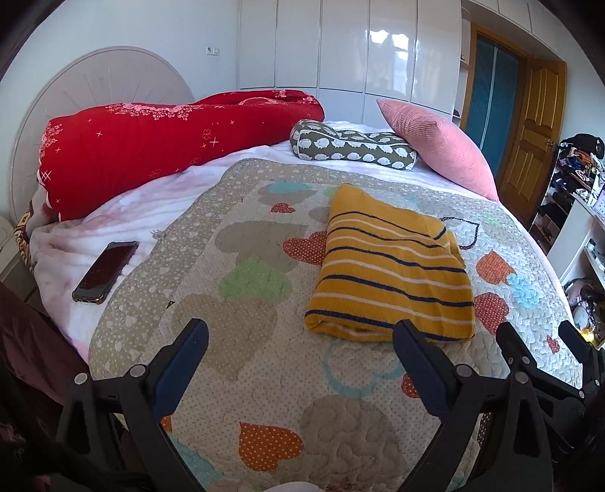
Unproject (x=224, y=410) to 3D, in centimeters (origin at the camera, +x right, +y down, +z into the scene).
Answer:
(-7.2, 14.6, 17.5)

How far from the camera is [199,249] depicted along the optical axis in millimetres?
345

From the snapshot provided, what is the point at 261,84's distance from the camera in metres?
1.83

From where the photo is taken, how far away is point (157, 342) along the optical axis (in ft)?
0.70

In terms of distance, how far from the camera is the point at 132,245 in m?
0.35

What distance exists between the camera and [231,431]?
161 mm

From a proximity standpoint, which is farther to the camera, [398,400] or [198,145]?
[198,145]

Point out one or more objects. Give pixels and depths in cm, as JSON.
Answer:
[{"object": "folded sweater", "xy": [390, 273], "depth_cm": 24.3}]

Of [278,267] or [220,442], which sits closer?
[220,442]

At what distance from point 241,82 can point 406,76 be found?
1.60 meters

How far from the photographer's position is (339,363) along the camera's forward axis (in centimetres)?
21.6

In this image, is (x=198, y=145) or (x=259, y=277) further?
(x=198, y=145)

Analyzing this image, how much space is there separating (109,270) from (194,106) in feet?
1.81

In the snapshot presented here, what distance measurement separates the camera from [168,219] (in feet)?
1.31

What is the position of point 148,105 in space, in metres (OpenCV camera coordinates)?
(-0.463, -0.454, 0.485)

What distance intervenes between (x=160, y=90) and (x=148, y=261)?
5.005 feet

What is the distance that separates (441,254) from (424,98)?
6.838 feet

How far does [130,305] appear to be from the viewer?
0.24 m
